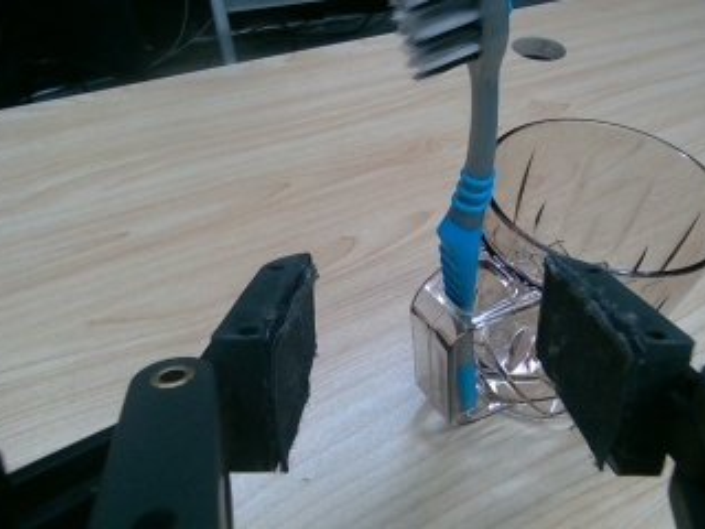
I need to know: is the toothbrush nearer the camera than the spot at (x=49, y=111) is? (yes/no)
yes
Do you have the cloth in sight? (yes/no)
no
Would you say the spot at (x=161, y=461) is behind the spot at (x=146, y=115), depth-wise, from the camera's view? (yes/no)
no
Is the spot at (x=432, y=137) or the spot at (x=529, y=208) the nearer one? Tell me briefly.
The spot at (x=529, y=208) is nearer the lens.
